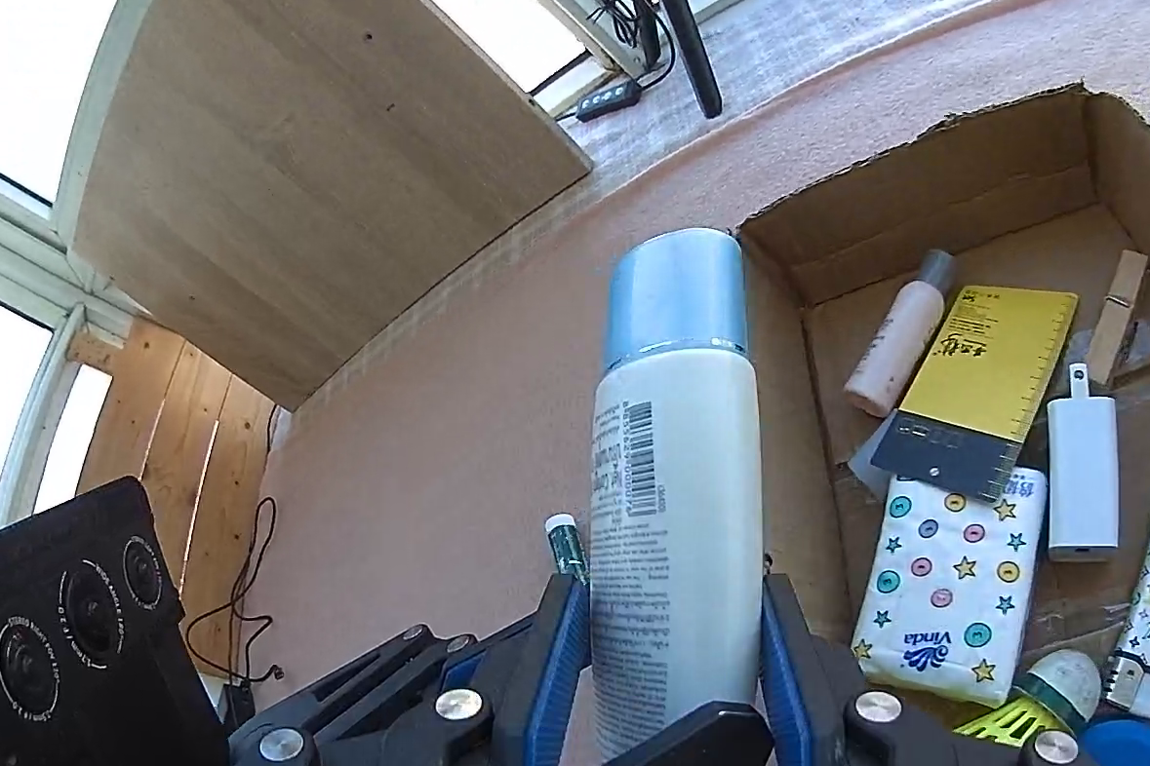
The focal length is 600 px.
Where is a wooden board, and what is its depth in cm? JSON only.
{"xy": [308, 144], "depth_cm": 40.2}
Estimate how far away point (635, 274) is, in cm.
12.7
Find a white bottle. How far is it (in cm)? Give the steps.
Location: (676, 417)
Edges: (592, 493), (760, 493)
Size in the image = 760 - 592 = 168 px
Physical size: about 3.3 cm
Depth = focal length * physical size / size in the image = 600 * 3.3 / 168 = 11.8 cm
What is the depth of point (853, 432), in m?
0.232
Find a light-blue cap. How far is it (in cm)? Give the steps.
Location: (676, 294)
Edges: (608, 305), (743, 288)
Size in the image = sqrt((743 - 608)^2 + (305 - 288)^2) = 136 px
Physical size: about 2.9 cm
Depth = focal length * physical size / size in the image = 600 * 2.9 / 136 = 12.8 cm
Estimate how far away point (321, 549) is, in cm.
51.1
